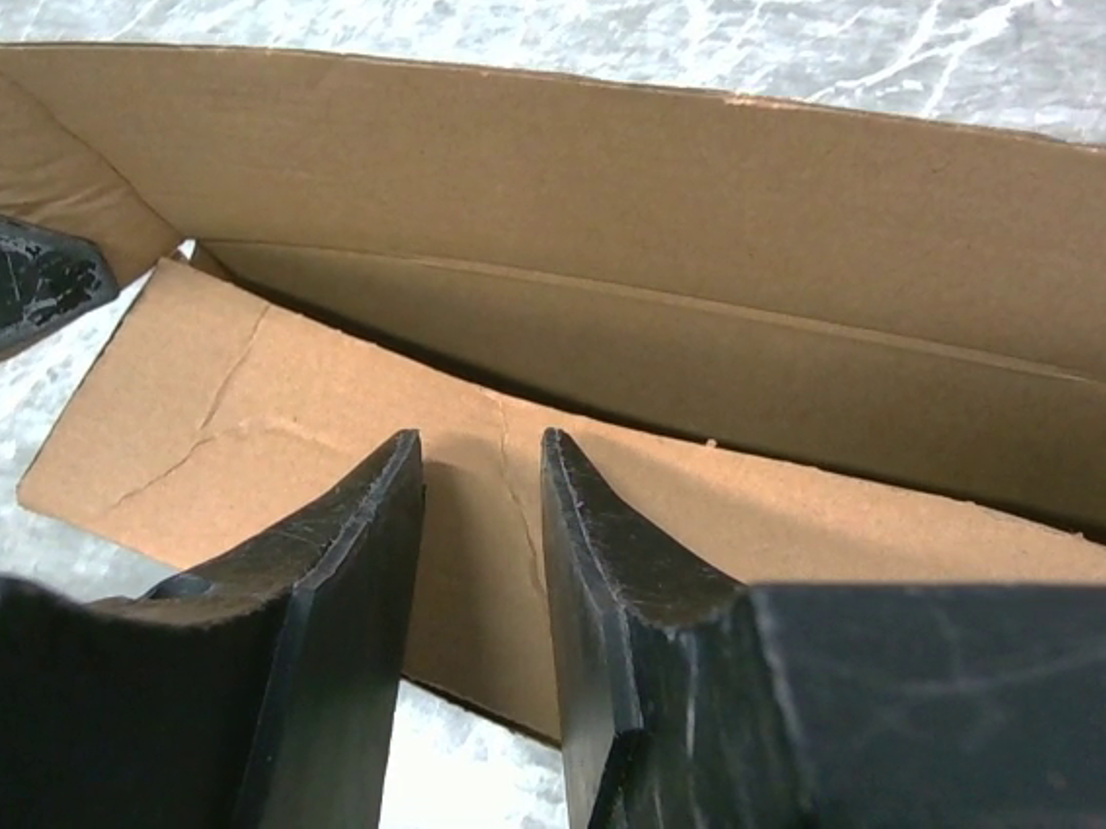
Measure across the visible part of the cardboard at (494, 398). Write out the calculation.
Actual size ≈ 10.8 cm
Opposite edges: (467, 697), (524, 74)
Size in pixels = sqrt((524 - 467)^2 + (697 - 74)^2) = 626 px
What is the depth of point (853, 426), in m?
0.191
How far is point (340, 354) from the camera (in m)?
0.164
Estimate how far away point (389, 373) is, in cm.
16.3
